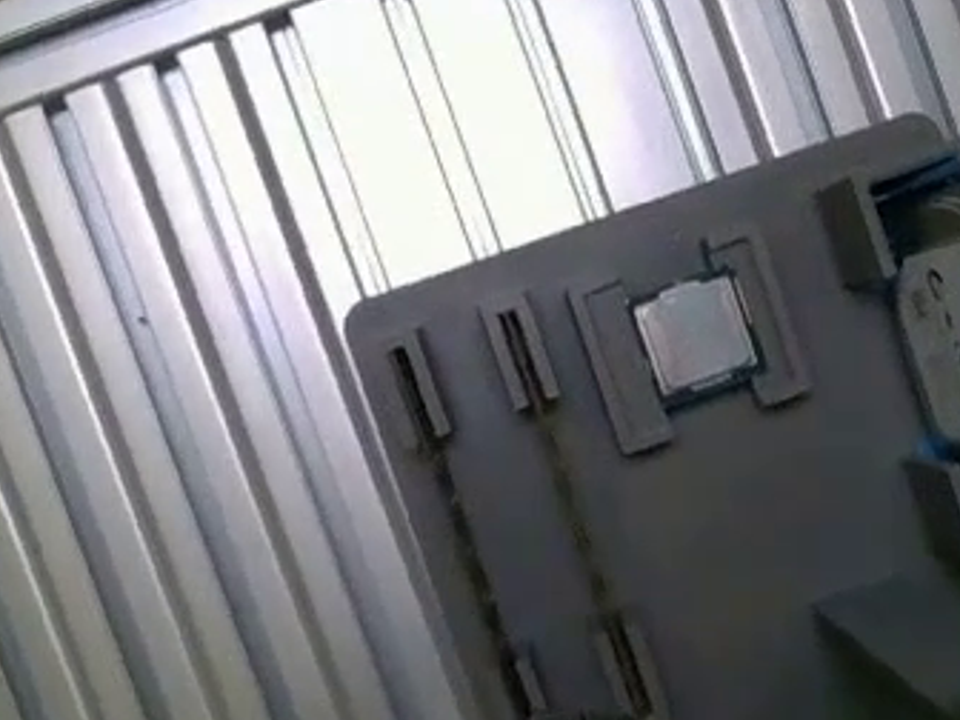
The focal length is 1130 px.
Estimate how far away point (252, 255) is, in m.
0.376
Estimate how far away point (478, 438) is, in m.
0.369
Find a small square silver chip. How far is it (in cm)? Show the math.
Pixel: (692, 327)
Edges: (679, 283), (713, 385)
Apparent span = √((713 - 679)² + (385 - 283)²) = 108 px
Physical span ≈ 3.4 cm
Depth = focal length × physical span / apparent span = 1130 × 3.4 / 108 = 35.6 cm
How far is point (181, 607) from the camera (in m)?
0.379
